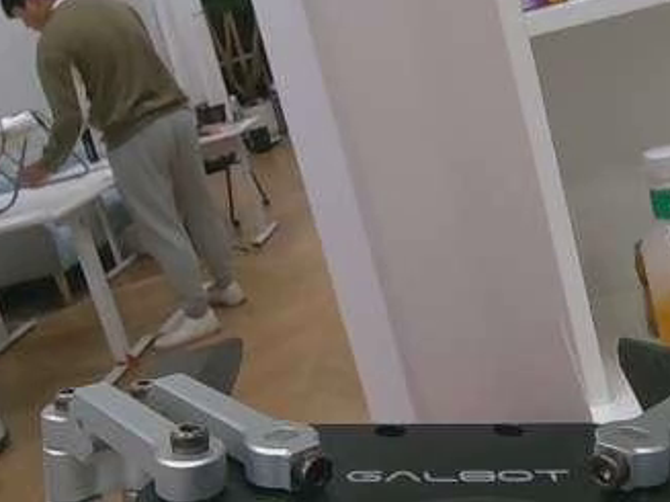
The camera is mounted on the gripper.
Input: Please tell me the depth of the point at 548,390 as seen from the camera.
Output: Approximately 38.1 inches.
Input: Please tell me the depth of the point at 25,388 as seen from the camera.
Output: Approximately 131.2 inches.
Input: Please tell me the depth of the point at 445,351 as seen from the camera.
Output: Approximately 38.3 inches.
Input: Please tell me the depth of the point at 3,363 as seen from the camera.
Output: Approximately 144.8 inches.
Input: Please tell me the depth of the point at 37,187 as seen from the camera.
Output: Approximately 134.0 inches.
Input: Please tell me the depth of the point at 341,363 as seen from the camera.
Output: Approximately 110.2 inches.
